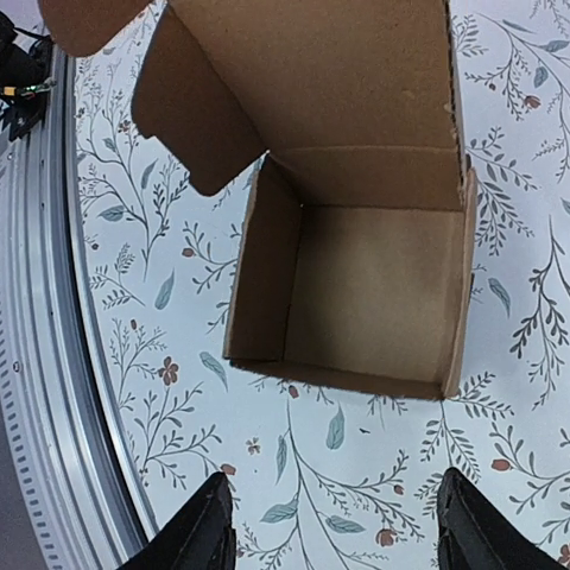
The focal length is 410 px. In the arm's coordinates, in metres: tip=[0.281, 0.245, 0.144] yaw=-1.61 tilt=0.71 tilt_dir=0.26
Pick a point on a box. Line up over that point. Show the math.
Box: pixel (363, 279)
Going straight down, the gripper lands at: (392, 426)
Gap right in the image ≈ -0.012 m
Gap up in the image ≈ 0.087 m
Image right, in the arm's axes = (cos(yaw), sin(yaw)) = (cos(-1.61), sin(-1.61)) = (-0.039, -0.999)
Image up, in the arm's axes = (-sin(yaw), cos(yaw)) = (0.999, -0.039)
Move = gap right × image right + gap up × image up = -0.012 × (-0.039, -0.999) + 0.087 × (0.999, -0.039) = (0.087, 0.009) m
Goal = tip + move = (0.281, 0.245) + (0.087, 0.009) = (0.368, 0.254) m
Length of the move = √(0.087² + 0.009²) = 0.087 m
Already lined up (within 0.02 m)? 0.087 ≥ 0.02, so no
